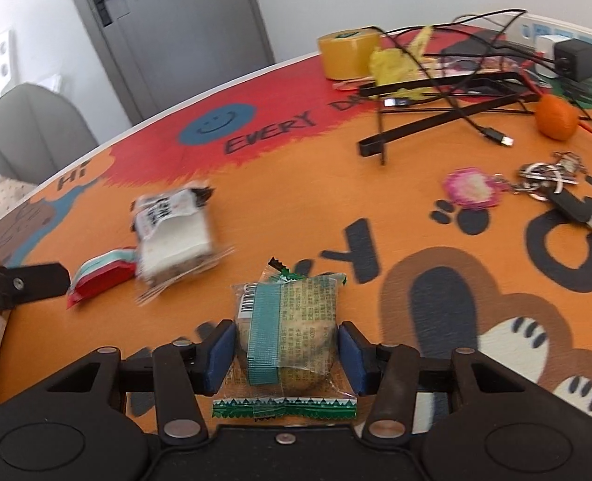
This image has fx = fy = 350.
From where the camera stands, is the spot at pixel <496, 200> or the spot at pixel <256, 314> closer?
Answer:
the spot at pixel <256, 314>
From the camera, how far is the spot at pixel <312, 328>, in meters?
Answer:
0.125 m
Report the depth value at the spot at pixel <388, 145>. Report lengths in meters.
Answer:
0.275 m
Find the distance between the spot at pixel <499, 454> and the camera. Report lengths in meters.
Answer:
0.044 m
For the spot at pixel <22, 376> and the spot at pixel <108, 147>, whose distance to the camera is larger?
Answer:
the spot at pixel <108, 147>
